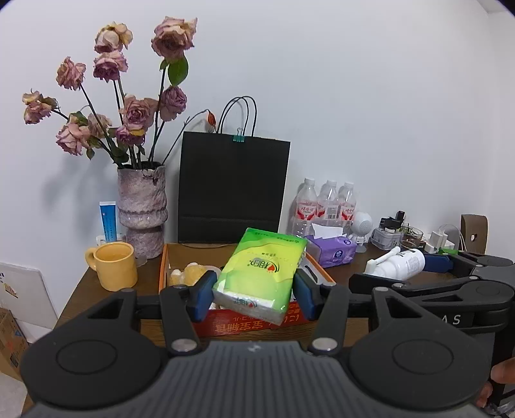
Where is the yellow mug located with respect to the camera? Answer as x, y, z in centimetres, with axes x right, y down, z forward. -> (-29.1, 11.5, 42.3)
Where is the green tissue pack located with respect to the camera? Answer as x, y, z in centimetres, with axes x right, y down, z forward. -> (-0.1, 4.2, 13.9)
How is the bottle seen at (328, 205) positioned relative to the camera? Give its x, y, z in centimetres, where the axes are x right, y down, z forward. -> (22.3, -3.3, 71.8)
